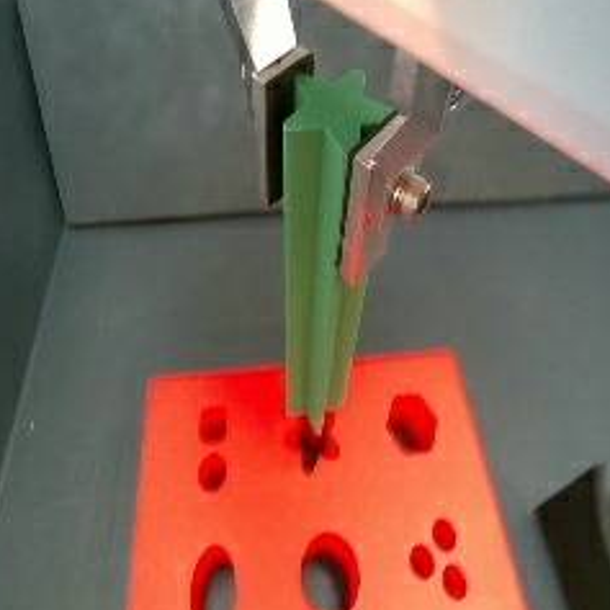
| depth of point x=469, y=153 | 437 millimetres |
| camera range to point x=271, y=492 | 259 millimetres |
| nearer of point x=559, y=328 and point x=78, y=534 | point x=78, y=534 |
